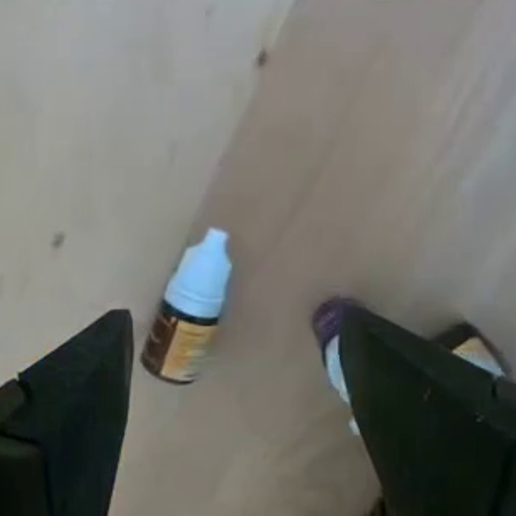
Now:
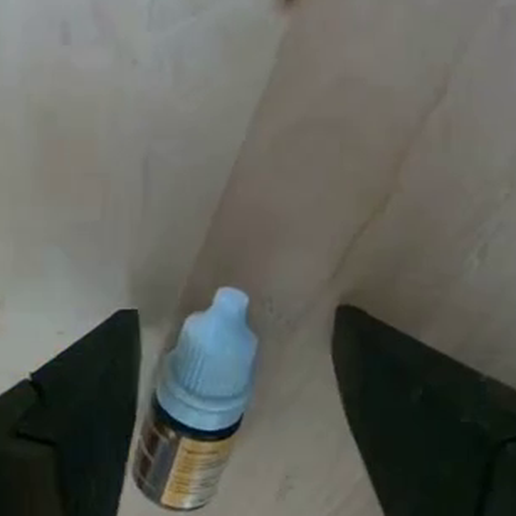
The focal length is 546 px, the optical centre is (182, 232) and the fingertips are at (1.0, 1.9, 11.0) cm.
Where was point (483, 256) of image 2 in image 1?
[371, 220]
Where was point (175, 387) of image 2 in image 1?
[178, 289]
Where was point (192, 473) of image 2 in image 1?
[186, 351]
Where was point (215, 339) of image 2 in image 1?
[205, 262]
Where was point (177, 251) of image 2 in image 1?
[184, 205]
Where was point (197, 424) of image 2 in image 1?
[192, 311]
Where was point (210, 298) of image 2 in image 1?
[203, 236]
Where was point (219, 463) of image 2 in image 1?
[206, 344]
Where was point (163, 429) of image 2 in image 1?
[168, 316]
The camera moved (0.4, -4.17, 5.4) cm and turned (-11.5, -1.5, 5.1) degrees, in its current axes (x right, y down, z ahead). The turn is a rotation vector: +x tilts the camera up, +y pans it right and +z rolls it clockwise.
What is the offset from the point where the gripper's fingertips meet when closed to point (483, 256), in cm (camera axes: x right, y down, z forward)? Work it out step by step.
In image 1: (371, 220)
Lens distortion: small
Without the rotation = (371, 220) rotated by (11.5, 1.5, -5.1) degrees = (386, 90)
Disparity in y = 90 - 256 = -166 px
Pixels from centre = 90 - 232 = -142 px
Depth = (focal length · move down - pixels from centre · move ahead) / disparity = (546 · (-4.17) - (-142) · 5.4) / (-166) = (-2276.82 - (-766.8)) / (-166) = -1510.02 / (-166) = 9.1 cm
Right of the camera = (x - centre x) · depth / focal length = (483 - 182) · 9.1 / 546 = 5.0 cm
Down from the camera = (y - centre y) · depth / focal length = (256 - 232) · 9.1 / 546 = 0.4 cm
Offset = (right, down, depth) - fingertips = (5.0, 0.4, 9.1) - (1.0, 1.9, 11.0) = (4.0, -1.5, -1.9) cm
Between the fingers? no
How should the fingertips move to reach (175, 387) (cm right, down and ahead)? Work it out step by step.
In image 1: (178, 289)
Lens distortion: small
Without the rotation = (178, 289) rotated by (11.5, 1.5, -5.1) degrees = (193, 179)
Disparity in y = 179 - 387 = -208 px
Pixels from centre = 179 - 232 = -53 px
Depth = (focal length · move down - pixels from centre · move ahead) / disparity = (546 · (-4.17) - (-53) · 5.4) / (-208) = (-2276.82 - (-286.2)) / (-208) = -1990.62 / (-208) = 9.6 cm
Right of the camera = (x - centre x) · depth / focal length = (175 - 182) · 9.6 / 546 = -0.1 cm
Down from the camera = (y - centre y) · depth / focal length = (387 - 232) · 9.6 / 546 = 2.7 cm
Offset = (right, down, depth) - fingertips = (-0.1, 2.7, 9.6) - (1.0, 1.9, 11.0) = (-1.1, 0.8, -1.4) cm
Between the fingers? yes
